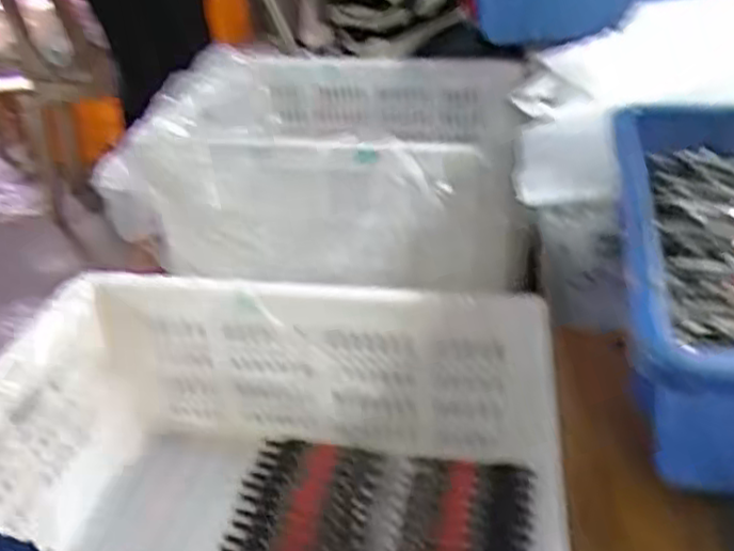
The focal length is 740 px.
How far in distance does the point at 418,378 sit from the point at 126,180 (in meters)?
0.466

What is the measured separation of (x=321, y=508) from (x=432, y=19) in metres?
0.822

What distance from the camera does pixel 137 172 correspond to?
928 mm

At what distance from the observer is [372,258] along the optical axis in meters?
0.947

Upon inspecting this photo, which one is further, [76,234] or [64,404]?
[76,234]

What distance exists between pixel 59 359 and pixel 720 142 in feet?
1.869

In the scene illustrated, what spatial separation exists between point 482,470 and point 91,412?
0.386 metres

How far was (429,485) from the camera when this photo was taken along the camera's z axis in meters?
0.727

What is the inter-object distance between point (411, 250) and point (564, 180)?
39.5 centimetres

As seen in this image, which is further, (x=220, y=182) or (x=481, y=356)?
(x=220, y=182)

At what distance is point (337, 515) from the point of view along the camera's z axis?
2.271 feet

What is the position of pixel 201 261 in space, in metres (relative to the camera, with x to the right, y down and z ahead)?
(-0.220, -0.019, 0.984)

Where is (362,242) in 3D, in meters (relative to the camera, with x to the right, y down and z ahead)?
(-0.006, -0.041, 0.938)

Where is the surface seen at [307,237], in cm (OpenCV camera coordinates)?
(-7.5, -4.8, 93.7)

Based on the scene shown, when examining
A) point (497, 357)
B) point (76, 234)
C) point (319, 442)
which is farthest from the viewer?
point (76, 234)

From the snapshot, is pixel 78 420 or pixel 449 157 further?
pixel 449 157

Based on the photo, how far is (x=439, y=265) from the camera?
3.024ft

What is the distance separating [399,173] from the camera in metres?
0.862

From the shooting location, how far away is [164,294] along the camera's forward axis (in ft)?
2.348

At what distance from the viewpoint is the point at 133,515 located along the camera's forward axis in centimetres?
70.7

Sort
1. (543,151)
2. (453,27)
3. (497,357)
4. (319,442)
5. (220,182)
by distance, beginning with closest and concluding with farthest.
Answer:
(543,151) → (497,357) → (319,442) → (220,182) → (453,27)

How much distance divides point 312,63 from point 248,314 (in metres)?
0.490

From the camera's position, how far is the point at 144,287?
718mm
